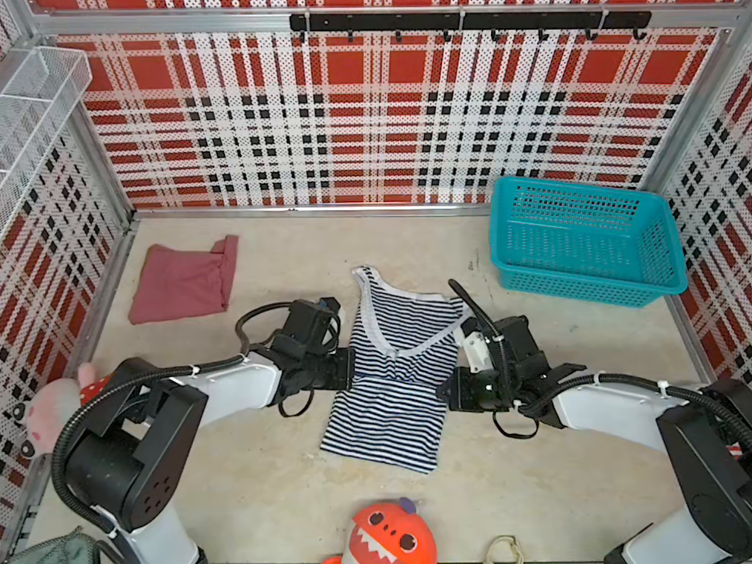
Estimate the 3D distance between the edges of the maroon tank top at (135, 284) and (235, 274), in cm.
20.1
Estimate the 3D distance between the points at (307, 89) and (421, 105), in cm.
22.8
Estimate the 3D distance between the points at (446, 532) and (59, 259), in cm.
83.9
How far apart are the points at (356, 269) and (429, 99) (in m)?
0.368
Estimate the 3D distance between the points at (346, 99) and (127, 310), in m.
0.590
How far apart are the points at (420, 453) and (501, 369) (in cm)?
20.9
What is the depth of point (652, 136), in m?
1.129
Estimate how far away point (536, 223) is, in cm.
120.7
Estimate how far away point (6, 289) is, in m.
0.867
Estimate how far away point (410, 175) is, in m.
1.235
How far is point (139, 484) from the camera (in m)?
0.463
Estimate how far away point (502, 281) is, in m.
1.078
